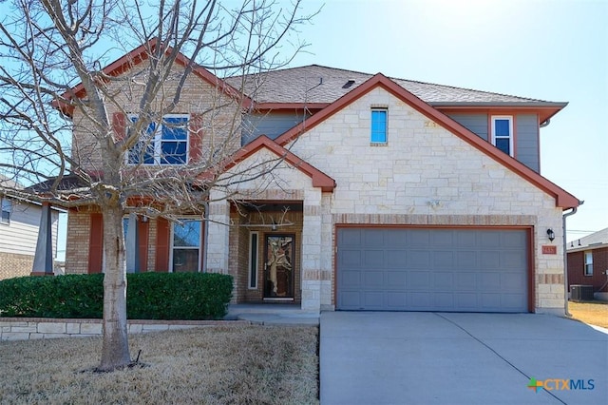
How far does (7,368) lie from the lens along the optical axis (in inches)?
354

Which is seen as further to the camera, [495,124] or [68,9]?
[495,124]

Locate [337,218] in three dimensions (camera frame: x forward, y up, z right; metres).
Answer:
(14.45, -0.39, 0.84)

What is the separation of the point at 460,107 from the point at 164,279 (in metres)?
9.41

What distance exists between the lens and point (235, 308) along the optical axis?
14.0 m

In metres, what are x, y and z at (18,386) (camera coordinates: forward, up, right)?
(7.84, -2.49, -3.87)

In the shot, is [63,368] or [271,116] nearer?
[63,368]

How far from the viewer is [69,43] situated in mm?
7672

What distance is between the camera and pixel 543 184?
1434 centimetres

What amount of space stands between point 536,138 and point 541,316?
204 inches

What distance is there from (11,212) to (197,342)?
17.8m

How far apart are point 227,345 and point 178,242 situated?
21.6ft

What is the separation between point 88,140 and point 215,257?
4.13 metres

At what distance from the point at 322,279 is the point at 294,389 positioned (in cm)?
660

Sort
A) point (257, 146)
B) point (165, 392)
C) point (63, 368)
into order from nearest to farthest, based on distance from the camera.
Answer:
1. point (165, 392)
2. point (63, 368)
3. point (257, 146)

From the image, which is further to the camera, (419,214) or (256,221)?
(256,221)

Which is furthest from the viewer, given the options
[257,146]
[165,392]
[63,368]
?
[257,146]

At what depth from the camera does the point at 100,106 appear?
8617 mm

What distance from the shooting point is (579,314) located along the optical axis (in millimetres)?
16609

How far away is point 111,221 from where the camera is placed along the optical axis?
8602 millimetres

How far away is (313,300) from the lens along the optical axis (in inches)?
527

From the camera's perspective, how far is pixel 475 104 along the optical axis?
16.0 meters

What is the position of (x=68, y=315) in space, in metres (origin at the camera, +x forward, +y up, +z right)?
(12.20, -2.37, -4.96)
